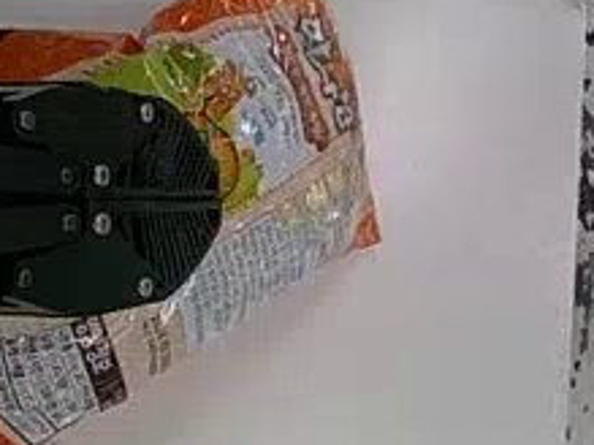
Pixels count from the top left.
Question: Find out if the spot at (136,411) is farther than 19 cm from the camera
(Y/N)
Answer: Y

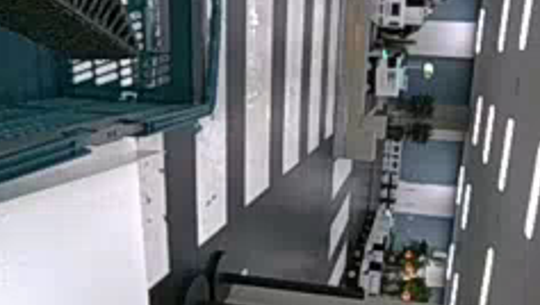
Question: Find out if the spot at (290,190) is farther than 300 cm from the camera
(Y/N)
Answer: Y

